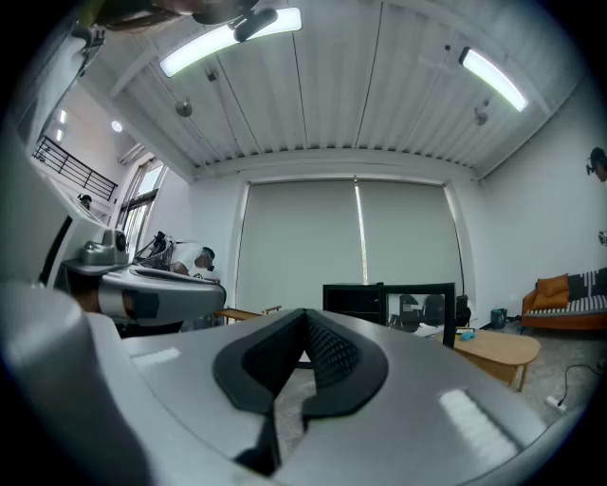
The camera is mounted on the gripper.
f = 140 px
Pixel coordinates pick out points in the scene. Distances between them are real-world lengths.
The estimated distance from point (x=176, y=230) to point (x=356, y=145) is 333 centimeters.
Point (x=356, y=145) sits 190 centimeters from the camera.
The depth of point (x=218, y=144) is 184 centimeters.
The camera is separated from point (x=176, y=230) by 206 centimeters.
The range from the camera to point (x=383, y=199) is 201 centimeters.
Measured point to point, point (x=218, y=144) and point (x=383, y=199) are 276 centimeters apart.
